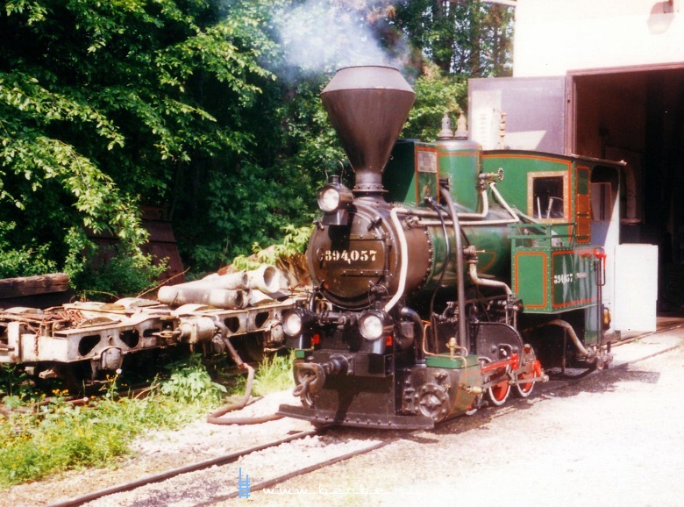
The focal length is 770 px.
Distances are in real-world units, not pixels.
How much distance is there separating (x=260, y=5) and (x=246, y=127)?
93.0 inches

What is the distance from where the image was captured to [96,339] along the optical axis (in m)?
6.89

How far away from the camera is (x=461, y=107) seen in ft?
62.8

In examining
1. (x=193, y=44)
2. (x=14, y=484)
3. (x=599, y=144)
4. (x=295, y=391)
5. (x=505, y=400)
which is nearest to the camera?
(x=14, y=484)

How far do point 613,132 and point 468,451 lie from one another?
13466mm

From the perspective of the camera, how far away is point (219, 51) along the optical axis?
447 inches

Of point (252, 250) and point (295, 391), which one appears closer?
point (295, 391)

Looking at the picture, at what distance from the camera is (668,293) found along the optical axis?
810 inches

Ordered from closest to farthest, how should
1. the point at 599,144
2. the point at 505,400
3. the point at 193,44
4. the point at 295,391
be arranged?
1. the point at 295,391
2. the point at 505,400
3. the point at 193,44
4. the point at 599,144

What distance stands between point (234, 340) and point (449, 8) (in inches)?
541

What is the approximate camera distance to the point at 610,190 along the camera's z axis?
989 cm

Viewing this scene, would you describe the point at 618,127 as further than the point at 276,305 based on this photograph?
Yes

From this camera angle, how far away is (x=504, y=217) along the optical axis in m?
8.15

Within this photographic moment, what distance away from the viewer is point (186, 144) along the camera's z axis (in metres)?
12.4

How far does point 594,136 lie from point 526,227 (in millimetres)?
9115

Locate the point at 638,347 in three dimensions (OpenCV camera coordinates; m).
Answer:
(4.88, 1.55, 12.59)

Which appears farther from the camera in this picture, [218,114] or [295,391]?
[218,114]

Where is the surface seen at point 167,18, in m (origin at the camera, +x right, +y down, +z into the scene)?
(-2.65, -3.56, 11.62)

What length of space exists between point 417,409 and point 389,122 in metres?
2.46

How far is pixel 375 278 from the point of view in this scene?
6.42 meters

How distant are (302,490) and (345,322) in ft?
5.47

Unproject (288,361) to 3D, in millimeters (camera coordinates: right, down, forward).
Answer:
(-658, 1344, 9499)

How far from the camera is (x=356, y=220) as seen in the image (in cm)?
649
